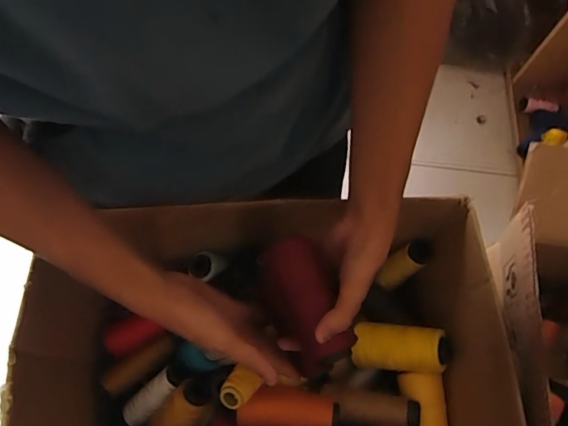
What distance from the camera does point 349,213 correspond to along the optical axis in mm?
409

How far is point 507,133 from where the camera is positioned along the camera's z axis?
1445mm

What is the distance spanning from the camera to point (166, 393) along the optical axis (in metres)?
0.519

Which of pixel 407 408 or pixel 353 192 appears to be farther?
pixel 407 408

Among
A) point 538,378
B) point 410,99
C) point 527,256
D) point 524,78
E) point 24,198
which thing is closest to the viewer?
point 24,198

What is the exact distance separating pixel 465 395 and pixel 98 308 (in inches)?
17.69

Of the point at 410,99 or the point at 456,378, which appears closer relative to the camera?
the point at 410,99

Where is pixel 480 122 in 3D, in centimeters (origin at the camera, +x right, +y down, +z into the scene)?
(63.7, -28.9, 150.3)

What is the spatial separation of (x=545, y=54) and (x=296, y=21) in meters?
1.417

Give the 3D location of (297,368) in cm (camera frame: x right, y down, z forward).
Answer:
(1.3, 15.1, 42.6)

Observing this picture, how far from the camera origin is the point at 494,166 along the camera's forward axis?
143.1 cm

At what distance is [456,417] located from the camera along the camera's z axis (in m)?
0.498

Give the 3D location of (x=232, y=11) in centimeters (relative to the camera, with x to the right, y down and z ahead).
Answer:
(-2.9, -10.9, 25.3)

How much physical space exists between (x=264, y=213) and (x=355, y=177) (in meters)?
0.116

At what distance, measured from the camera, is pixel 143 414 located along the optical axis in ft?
1.760

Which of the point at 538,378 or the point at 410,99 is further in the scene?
the point at 538,378

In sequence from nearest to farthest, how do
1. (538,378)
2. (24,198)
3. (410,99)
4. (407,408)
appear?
1. (24,198)
2. (410,99)
3. (538,378)
4. (407,408)

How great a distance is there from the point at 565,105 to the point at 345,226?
1.248 m

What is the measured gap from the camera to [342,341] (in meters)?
0.386

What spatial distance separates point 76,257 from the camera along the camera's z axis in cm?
32.1

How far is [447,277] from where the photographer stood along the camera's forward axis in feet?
1.661

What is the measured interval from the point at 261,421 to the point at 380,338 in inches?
6.54

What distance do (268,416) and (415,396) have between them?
0.171 m
